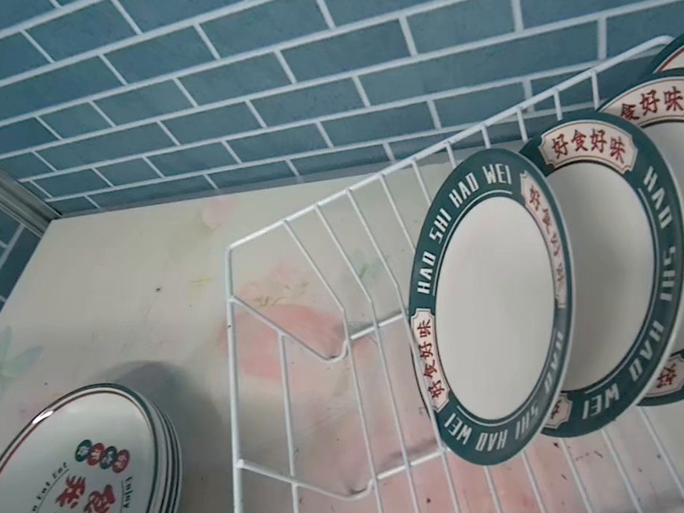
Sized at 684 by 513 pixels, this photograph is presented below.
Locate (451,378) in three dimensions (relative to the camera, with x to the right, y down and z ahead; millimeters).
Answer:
(79, 82, 341)

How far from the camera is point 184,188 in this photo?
708mm

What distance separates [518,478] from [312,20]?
0.391 meters

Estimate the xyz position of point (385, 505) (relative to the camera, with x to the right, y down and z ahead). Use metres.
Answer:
(0.032, 0.170, 0.347)

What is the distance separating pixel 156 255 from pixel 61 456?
0.236m

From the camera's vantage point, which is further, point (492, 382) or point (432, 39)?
point (432, 39)

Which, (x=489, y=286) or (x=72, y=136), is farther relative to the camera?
(x=72, y=136)

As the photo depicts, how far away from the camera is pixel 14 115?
0.667 meters

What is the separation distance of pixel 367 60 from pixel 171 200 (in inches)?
13.34

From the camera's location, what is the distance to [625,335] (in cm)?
25.5

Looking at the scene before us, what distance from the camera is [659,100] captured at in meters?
0.289

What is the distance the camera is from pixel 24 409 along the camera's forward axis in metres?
0.576

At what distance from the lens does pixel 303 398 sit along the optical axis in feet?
1.401

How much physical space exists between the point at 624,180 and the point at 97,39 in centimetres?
50.4

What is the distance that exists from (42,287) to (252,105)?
14.76 inches

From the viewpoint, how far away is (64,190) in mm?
775

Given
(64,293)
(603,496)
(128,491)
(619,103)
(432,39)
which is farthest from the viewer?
(64,293)

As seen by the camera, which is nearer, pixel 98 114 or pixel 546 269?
pixel 546 269

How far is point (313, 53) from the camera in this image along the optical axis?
49.4 centimetres

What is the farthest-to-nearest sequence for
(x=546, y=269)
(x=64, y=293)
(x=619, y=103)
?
1. (x=64, y=293)
2. (x=619, y=103)
3. (x=546, y=269)

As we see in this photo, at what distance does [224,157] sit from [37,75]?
20.5 cm

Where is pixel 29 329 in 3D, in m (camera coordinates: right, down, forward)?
(-0.383, 0.090, 0.656)

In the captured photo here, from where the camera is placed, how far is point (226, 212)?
2.019ft
